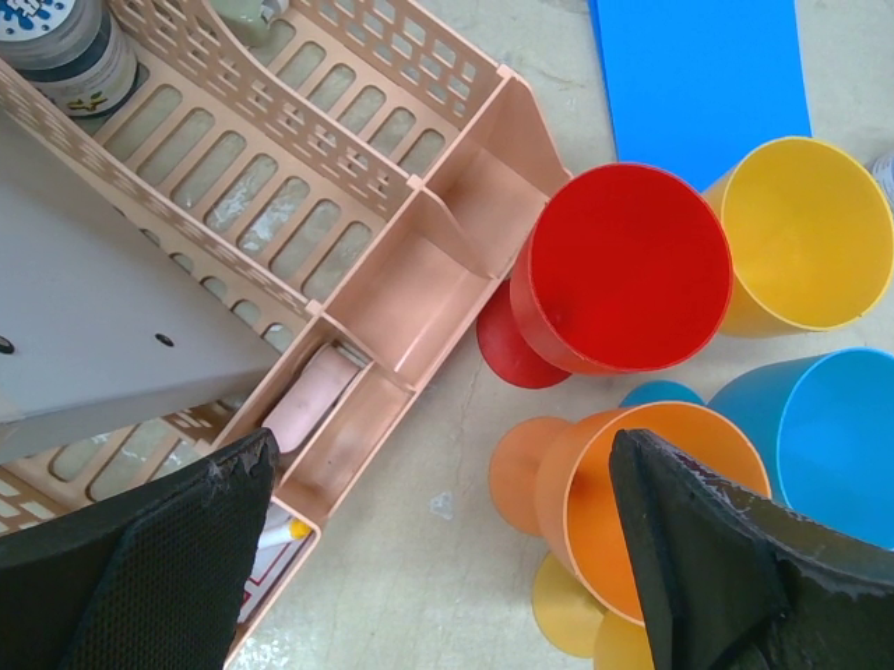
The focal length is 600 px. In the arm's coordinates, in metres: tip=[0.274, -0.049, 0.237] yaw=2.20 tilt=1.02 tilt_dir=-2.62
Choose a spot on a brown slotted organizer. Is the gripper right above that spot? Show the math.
Brown slotted organizer: pixel (328, 161)
Where the gripper would land: (407, 447)
Gap right in the image ≈ -0.051 m
Gap up in the image ≈ 0.161 m
Image right, in the arm's axes = (cos(yaw), sin(yaw)) = (cos(2.20), sin(2.20)) = (-0.589, 0.808)
Image up, in the arm's axes = (-sin(yaw), cos(yaw)) = (-0.808, -0.589)
Move = gap right × image right + gap up × image up = -0.051 × (-0.589, 0.808) + 0.161 × (-0.808, -0.589) = (-0.100, -0.136) m
New position = tip + move = (0.274, -0.049) + (-0.100, -0.136) = (0.174, -0.185) m
Distance to move = √((-0.100)² + (-0.136)²) = 0.169 m
Lined up (within 0.02 m)? 0.169 ≥ 0.02, so no
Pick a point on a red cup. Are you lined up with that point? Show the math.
Red cup: pixel (608, 307)
Where the gripper would land: (407, 447)
Gap right in the image ≈ 0.092 m
Gap up in the image ≈ 0.069 m
Image right, in the arm's axes = (cos(yaw), sin(yaw)) = (cos(2.20), sin(2.20)) = (-0.589, 0.808)
Image up, in the arm's axes = (-sin(yaw), cos(yaw)) = (-0.808, -0.589)
Move = gap right × image right + gap up × image up = 0.092 × (-0.589, 0.808) + 0.069 × (-0.808, -0.589) = (-0.110, 0.034) m
New position = tip + move = (0.274, -0.049) + (-0.110, 0.034) = (0.164, -0.015) m
Distance to move = √((-0.110)² + 0.034²) = 0.115 m
Lined up (within 0.02 m)? 0.115 ≥ 0.02, so no
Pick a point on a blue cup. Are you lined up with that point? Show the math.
Blue cup: pixel (838, 415)
Where the gripper would land: (407, 447)
Gap right in the image ≈ 0.198 m
Gap up in the image ≈ 0.015 m
Image right, in the arm's axes = (cos(yaw), sin(yaw)) = (cos(2.20), sin(2.20)) = (-0.589, 0.808)
Image up, in the arm's axes = (-sin(yaw), cos(yaw)) = (-0.808, -0.589)
Move = gap right × image right + gap up × image up = 0.198 × (-0.589, 0.808) + 0.015 × (-0.808, -0.589) = (-0.129, 0.151) m
New position = tip + move = (0.274, -0.049) + (-0.129, 0.151) = (0.145, 0.102) m
Distance to move = √((-0.129)² + 0.151²) = 0.199 m
Lined up (within 0.02 m)? 0.199 ≥ 0.02, so no
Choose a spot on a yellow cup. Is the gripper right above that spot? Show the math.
Yellow cup: pixel (798, 201)
Where the gripper would land: (407, 447)
Gap right in the image ≈ 0.174 m
Gap up in the image ≈ 0.116 m
Image right, in the arm's axes = (cos(yaw), sin(yaw)) = (cos(2.20), sin(2.20)) = (-0.589, 0.808)
Image up, in the arm's axes = (-sin(yaw), cos(yaw)) = (-0.808, -0.589)
Move = gap right × image right + gap up × image up = 0.174 × (-0.589, 0.808) + 0.116 × (-0.808, -0.589) = (-0.196, 0.072) m
New position = tip + move = (0.274, -0.049) + (-0.196, 0.072) = (0.078, 0.023) m
Distance to move = √((-0.196)² + 0.072²) = 0.209 m
Lined up (within 0.02 m)? 0.209 ≥ 0.02, so no
